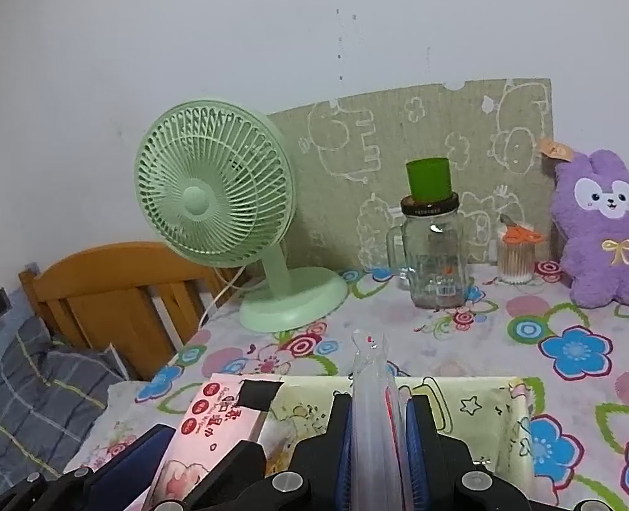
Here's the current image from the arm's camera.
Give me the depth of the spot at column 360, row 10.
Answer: Around 48.5 centimeters
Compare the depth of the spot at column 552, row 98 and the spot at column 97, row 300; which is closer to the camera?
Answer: The spot at column 552, row 98
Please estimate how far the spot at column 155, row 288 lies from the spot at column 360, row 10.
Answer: Around 70.3 centimeters
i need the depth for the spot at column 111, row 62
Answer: Around 65.7 centimeters
